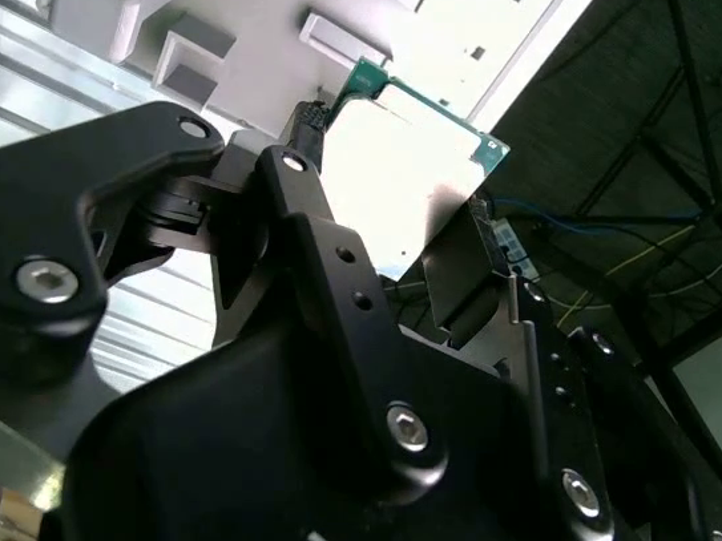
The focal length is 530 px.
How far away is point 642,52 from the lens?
1.12 metres

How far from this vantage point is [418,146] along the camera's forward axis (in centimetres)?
14.1

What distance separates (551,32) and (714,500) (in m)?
0.31

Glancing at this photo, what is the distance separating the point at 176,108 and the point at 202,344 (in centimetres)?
43.5

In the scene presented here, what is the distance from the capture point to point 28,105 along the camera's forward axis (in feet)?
1.19

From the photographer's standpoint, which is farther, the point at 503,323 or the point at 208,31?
the point at 208,31

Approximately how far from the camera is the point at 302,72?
343 millimetres

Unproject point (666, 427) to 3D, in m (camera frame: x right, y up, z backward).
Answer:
(0.063, -0.032, -0.109)

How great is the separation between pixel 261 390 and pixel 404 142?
0.292 ft

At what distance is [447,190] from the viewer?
0.491ft

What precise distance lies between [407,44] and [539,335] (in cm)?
27.0

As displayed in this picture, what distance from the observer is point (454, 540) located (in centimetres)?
6.7

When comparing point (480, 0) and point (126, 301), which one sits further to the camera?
point (126, 301)

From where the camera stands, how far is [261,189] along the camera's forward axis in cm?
10.6

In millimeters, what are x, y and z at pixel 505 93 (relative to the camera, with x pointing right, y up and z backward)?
(97, 118, -356)

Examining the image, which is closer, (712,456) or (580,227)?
(712,456)

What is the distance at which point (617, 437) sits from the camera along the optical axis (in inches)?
4.34
